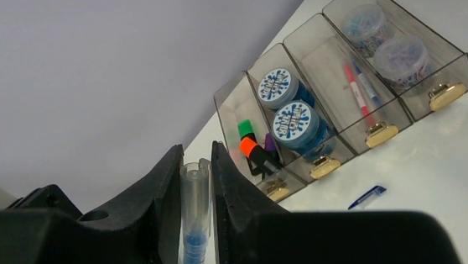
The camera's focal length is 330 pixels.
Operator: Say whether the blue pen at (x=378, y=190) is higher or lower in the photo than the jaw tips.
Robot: Lower
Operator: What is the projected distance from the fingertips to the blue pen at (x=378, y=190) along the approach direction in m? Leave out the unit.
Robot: 0.095
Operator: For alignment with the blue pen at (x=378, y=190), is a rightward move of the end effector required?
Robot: Yep
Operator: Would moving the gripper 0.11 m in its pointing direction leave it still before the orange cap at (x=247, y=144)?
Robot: Yep
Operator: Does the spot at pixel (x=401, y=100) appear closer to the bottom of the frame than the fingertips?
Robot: Nope
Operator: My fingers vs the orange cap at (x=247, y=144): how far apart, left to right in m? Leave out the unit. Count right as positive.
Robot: 0.068
